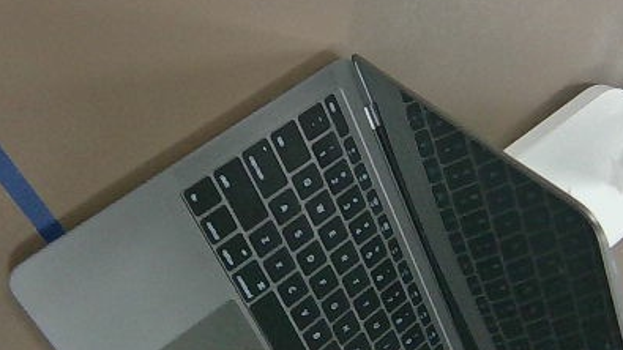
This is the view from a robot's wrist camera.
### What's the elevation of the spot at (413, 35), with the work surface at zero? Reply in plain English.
Its height is 0.0 cm.

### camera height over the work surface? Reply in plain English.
The camera is at 35.4 cm.

